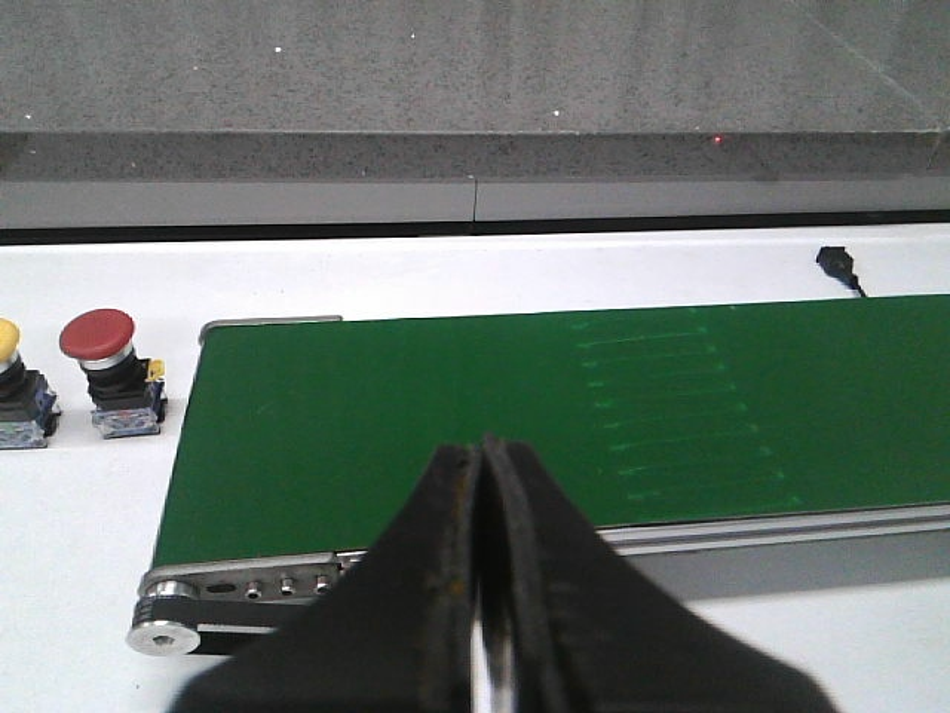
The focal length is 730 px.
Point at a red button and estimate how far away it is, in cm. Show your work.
Location: (100, 333)
Opposite edges: (61, 334), (132, 334)
Size in pixels = 132 − 61 = 71 px
True size ≈ 3.7 cm
Distance = focal length × true size ÷ size in pixels = 730 × 3.7 ÷ 71 = 38.0 cm
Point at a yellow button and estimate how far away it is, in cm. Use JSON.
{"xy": [8, 330], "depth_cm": 40.1}
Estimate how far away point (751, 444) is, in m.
0.37
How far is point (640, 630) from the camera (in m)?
0.06
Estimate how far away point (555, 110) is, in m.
0.58
